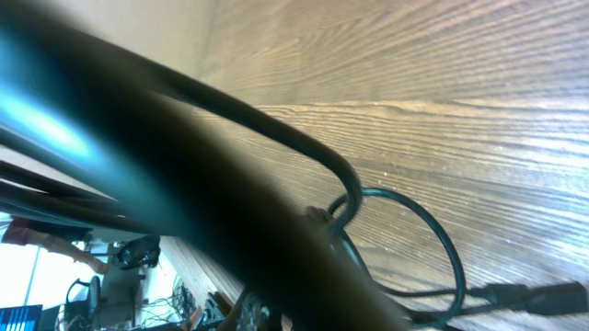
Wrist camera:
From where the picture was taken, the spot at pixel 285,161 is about 48 centimetres away.
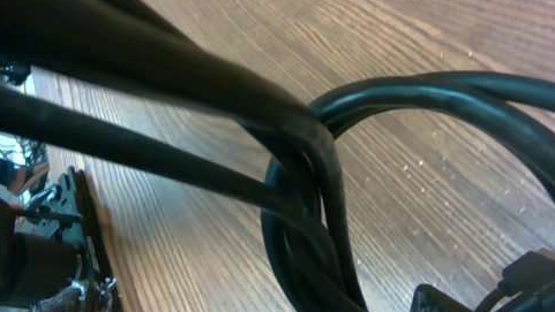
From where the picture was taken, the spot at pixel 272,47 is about 38 centimetres away.
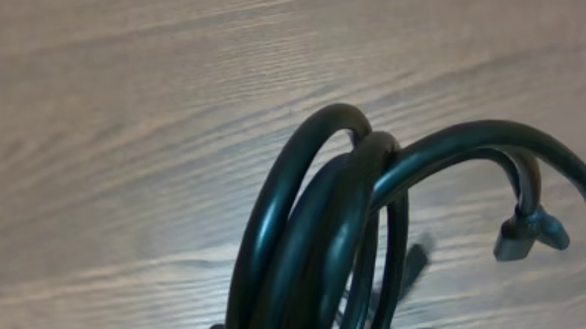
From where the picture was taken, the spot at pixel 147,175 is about 38 centimetres away.
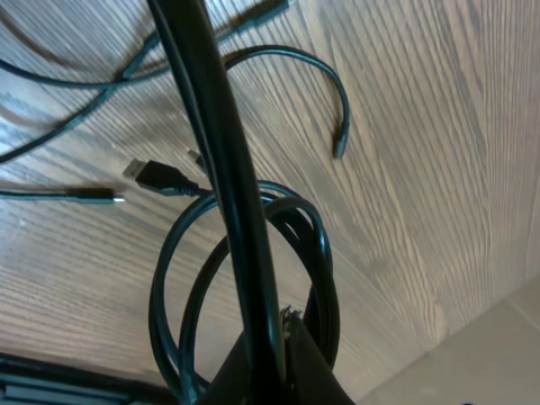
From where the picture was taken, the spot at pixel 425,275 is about 57 centimetres away.
